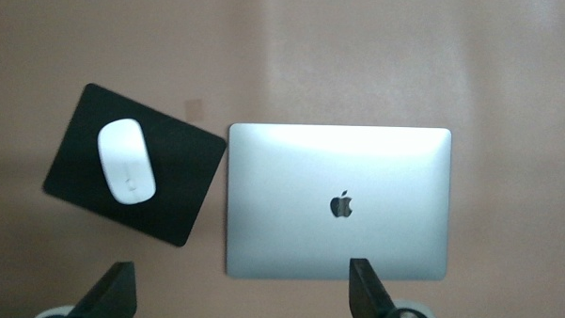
Question: Check the distance from my fingertips to the logo. (Unit: m)
Answer: 0.351 m

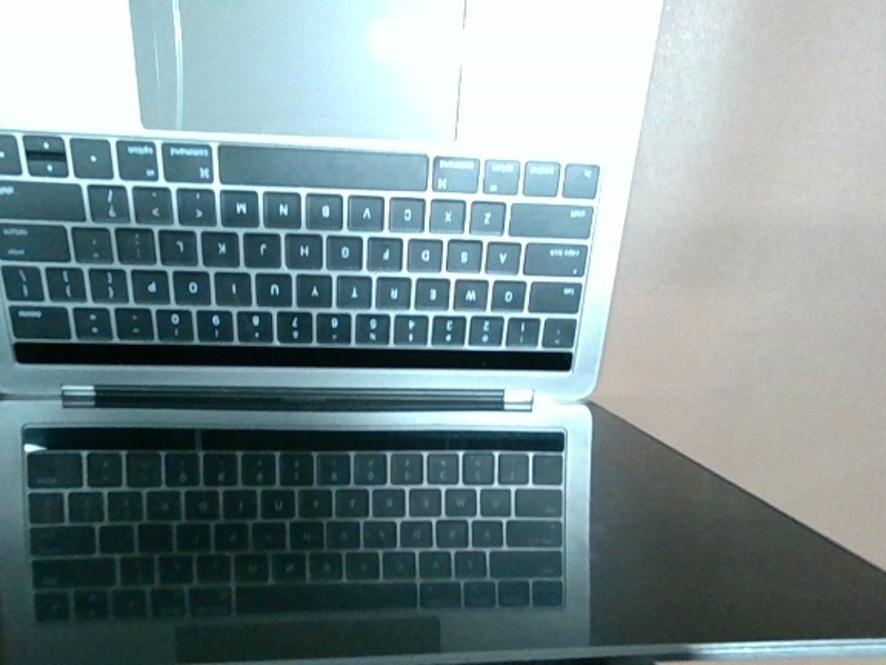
Question: Check the distance from my fingertips to the laptop @ (289,250). (Unit: m)
Answer: 0.168 m

